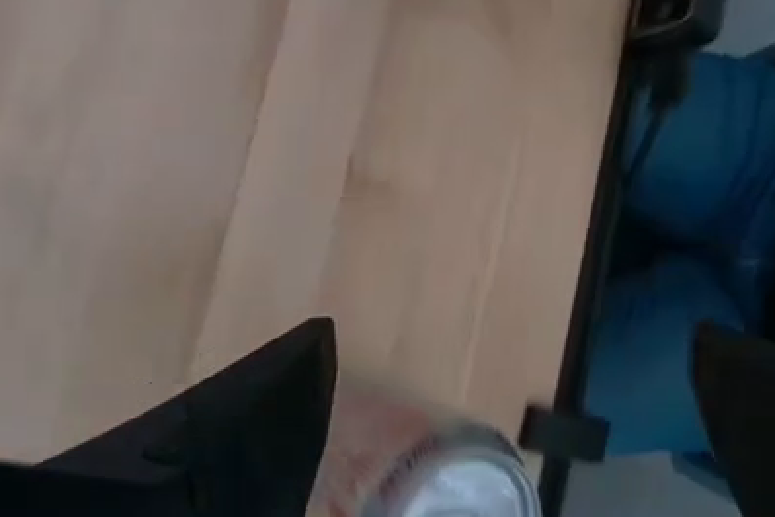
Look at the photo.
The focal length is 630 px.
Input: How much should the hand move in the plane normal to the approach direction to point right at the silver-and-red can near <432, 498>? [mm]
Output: It's 22 millimeters to the left and 86 millimeters down.
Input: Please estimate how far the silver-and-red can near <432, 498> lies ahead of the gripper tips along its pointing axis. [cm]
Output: The silver-and-red can near <432, 498>: 6 centimeters.
